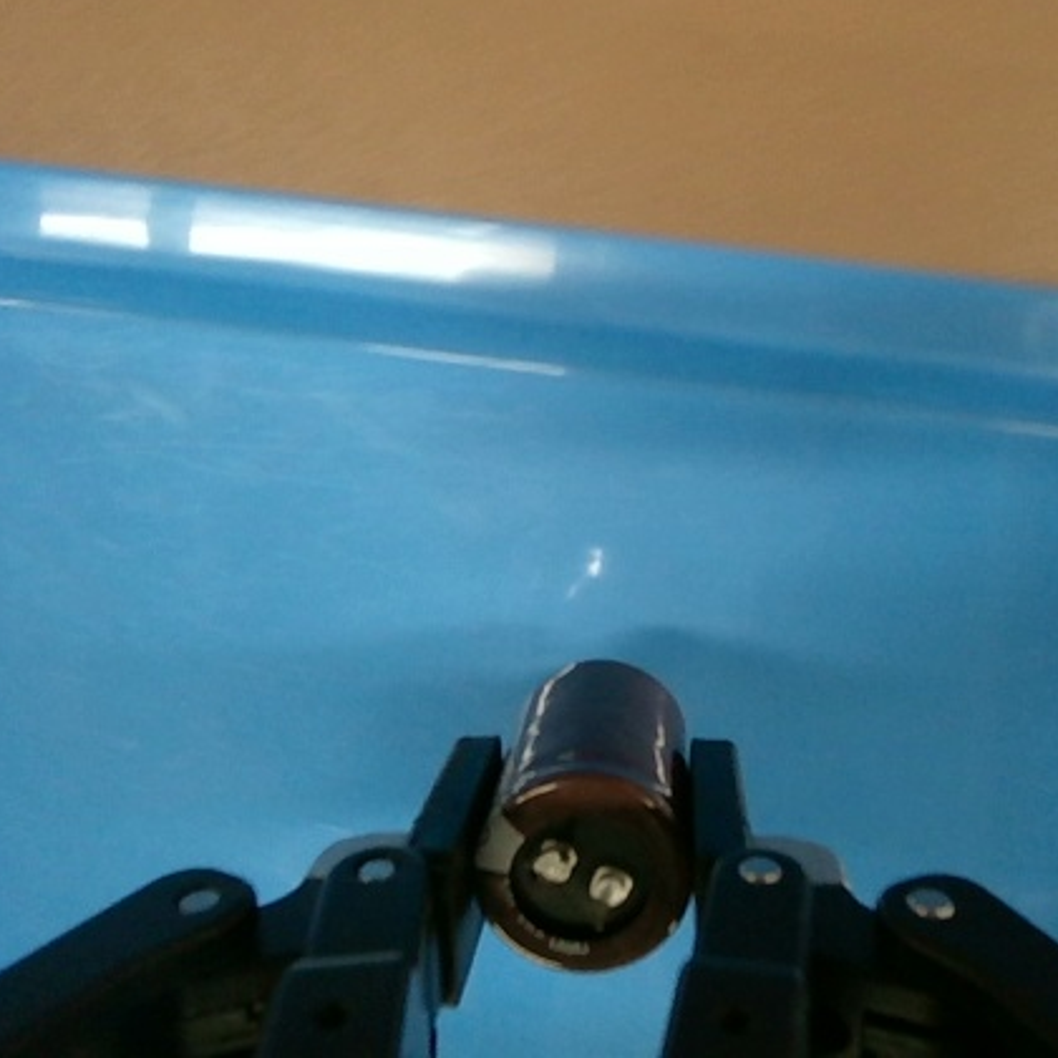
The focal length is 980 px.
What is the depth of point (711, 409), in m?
0.187
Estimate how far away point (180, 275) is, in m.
0.166
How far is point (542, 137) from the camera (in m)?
0.180
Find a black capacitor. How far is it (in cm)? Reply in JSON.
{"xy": [588, 812], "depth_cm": 13.3}
